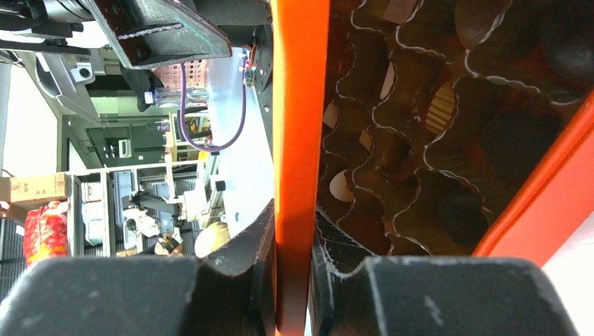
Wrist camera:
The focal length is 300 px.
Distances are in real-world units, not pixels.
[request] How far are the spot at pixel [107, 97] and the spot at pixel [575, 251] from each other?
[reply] 5441 mm
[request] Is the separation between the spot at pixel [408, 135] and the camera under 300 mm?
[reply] yes
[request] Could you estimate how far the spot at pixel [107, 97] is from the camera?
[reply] 4551 mm
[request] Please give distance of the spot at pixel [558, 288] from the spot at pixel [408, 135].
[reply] 97 mm
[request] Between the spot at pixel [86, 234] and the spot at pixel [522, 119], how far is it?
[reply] 3975 mm
